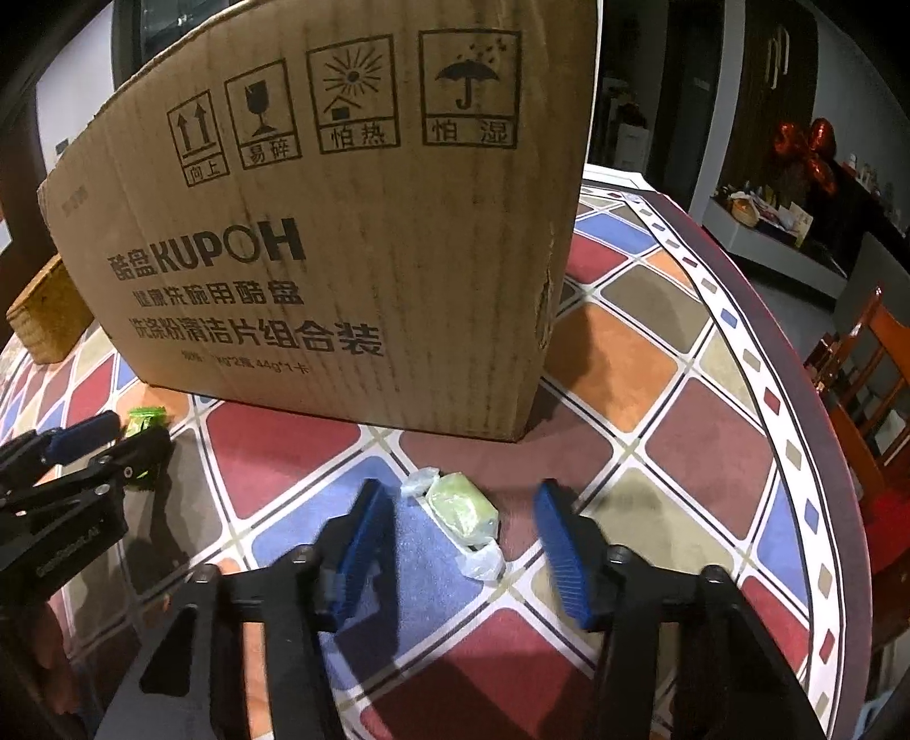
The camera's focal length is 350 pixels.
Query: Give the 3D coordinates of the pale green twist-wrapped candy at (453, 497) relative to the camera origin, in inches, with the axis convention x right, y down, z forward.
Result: [-0.1, 1.4, 4.5]
